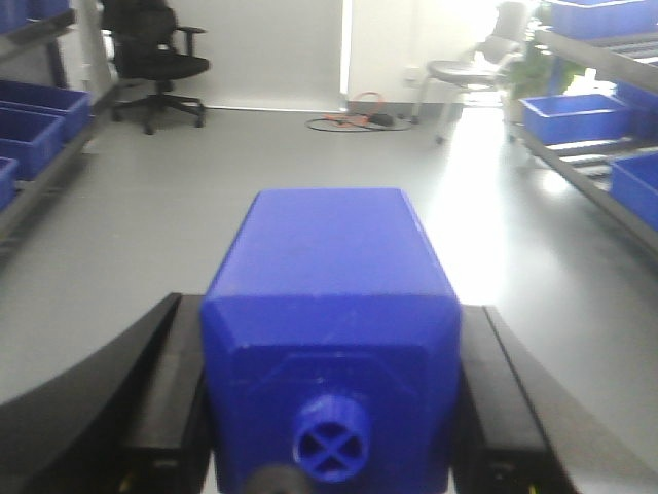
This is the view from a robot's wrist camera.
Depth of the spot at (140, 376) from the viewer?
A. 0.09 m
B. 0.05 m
A
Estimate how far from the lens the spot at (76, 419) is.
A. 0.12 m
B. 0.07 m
B
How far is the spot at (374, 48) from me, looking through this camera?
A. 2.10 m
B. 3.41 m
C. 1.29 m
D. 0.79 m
B
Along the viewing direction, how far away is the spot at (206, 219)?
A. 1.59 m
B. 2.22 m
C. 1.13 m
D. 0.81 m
B
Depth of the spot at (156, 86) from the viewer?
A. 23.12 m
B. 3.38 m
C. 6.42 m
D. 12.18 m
B
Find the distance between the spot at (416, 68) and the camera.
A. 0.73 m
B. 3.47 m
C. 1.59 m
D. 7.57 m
B
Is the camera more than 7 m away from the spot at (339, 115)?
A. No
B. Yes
A
